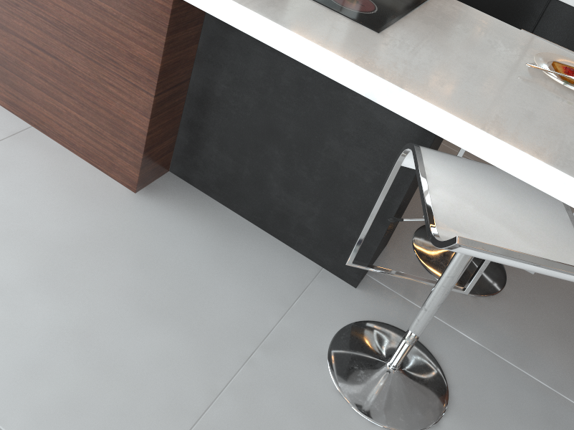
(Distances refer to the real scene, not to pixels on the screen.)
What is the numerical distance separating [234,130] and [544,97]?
0.88 m

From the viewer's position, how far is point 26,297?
162cm

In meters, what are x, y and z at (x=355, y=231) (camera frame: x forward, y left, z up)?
(1.90, -0.20, -0.05)

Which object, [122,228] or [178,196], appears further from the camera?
[178,196]

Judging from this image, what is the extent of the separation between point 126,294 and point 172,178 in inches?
21.3

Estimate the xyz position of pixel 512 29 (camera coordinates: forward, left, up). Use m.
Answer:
(1.94, -0.70, 0.58)

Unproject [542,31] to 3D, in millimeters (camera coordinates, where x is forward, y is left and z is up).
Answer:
(2638, -1074, 772)

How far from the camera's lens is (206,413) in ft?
5.02

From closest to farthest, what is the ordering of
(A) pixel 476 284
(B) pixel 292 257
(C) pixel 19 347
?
(C) pixel 19 347
(B) pixel 292 257
(A) pixel 476 284

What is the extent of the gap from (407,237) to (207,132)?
2.66 ft

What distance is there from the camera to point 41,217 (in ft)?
6.01

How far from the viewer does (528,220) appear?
137 cm

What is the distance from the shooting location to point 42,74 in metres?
1.98

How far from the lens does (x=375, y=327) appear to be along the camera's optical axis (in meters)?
1.89

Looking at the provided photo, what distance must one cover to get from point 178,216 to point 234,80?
0.47 m

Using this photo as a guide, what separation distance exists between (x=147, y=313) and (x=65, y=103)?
2.50ft

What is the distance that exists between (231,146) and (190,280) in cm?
44

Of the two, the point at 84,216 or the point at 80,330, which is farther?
the point at 84,216

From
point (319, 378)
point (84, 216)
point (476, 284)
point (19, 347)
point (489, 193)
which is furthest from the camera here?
point (476, 284)

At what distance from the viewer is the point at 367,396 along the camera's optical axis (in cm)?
169

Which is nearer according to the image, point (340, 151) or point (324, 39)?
point (324, 39)

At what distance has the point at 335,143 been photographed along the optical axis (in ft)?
5.86

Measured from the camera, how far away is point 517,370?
76.6 inches
